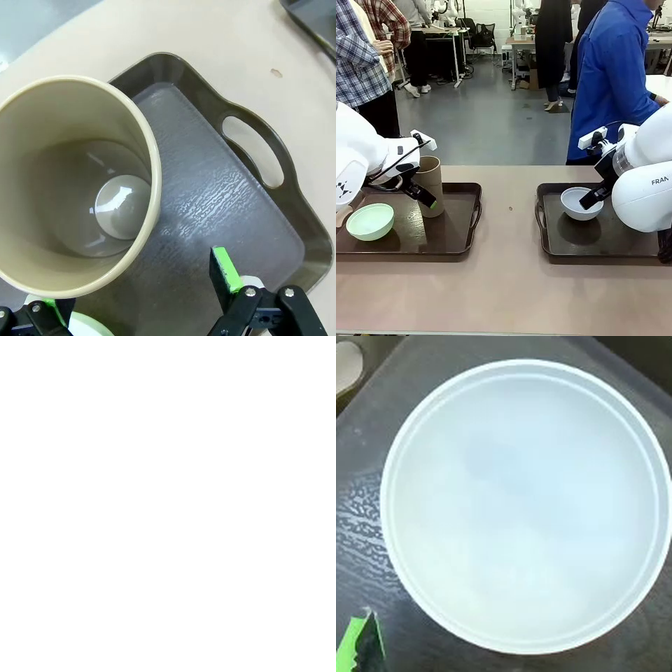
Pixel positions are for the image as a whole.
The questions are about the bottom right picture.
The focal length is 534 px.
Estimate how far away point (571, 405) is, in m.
0.222
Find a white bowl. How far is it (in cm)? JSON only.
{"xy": [528, 506], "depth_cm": 24.7}
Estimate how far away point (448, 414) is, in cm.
21.2
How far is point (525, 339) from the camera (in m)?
0.270
